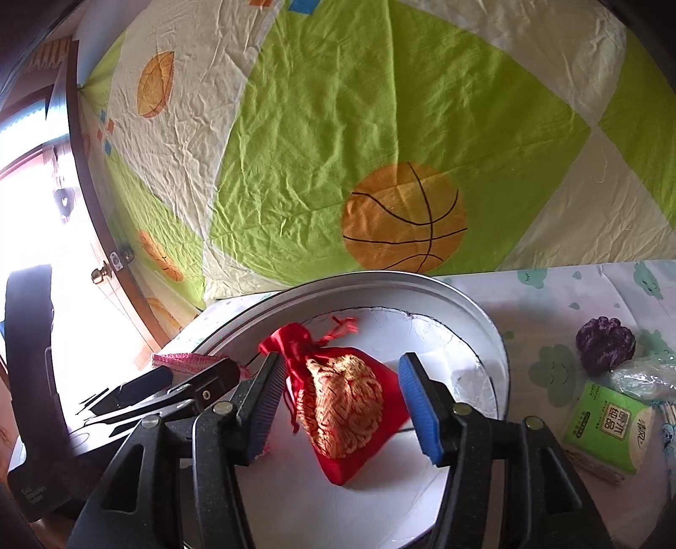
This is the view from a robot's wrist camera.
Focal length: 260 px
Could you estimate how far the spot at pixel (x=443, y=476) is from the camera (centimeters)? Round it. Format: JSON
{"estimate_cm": 12}
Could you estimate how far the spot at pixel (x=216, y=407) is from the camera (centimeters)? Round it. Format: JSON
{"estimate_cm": 7}
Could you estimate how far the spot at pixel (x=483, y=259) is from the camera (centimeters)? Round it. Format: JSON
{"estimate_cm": 28}
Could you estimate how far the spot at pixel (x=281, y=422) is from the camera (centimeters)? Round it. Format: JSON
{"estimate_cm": 20}
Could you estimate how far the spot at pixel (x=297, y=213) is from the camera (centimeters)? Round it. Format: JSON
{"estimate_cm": 31}
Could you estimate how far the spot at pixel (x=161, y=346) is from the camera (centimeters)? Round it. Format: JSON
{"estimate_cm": 64}
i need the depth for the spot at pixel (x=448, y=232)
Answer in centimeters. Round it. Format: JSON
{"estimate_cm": 27}
